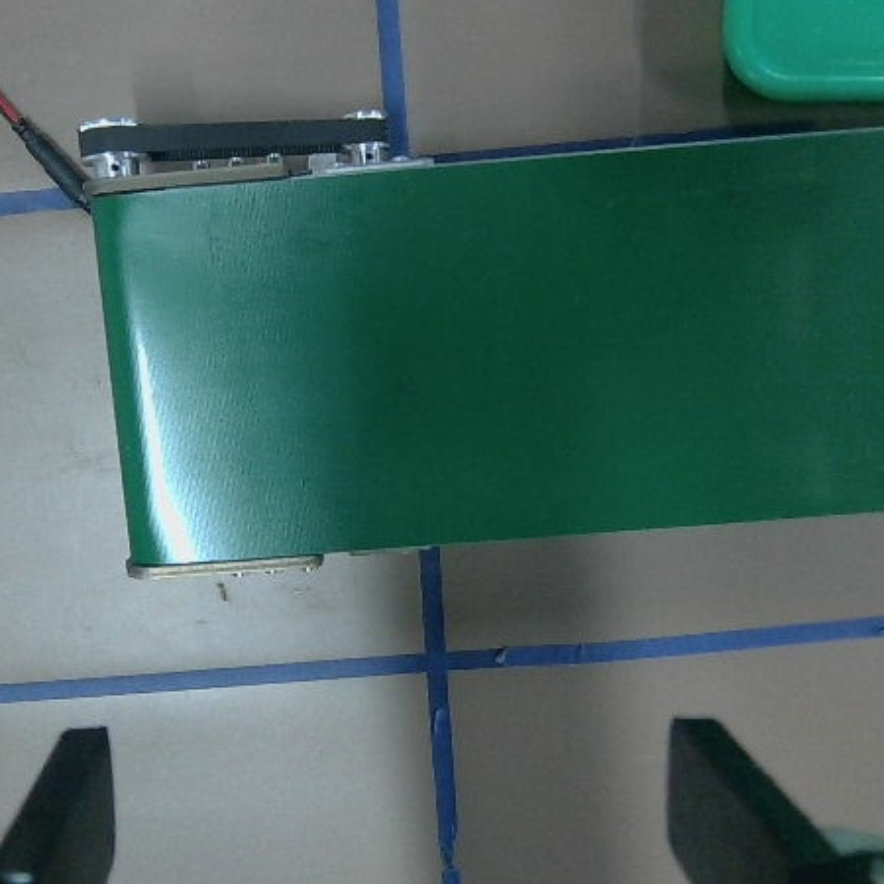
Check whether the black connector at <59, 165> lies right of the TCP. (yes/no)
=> no
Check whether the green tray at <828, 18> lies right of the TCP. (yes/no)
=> yes
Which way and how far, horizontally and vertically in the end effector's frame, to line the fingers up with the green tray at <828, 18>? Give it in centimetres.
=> 21.4 to the right, 20.5 up
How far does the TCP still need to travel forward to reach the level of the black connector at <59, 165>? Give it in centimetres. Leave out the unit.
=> 27.1
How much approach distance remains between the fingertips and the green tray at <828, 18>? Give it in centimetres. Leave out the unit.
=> 26.8
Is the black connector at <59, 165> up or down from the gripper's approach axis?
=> up
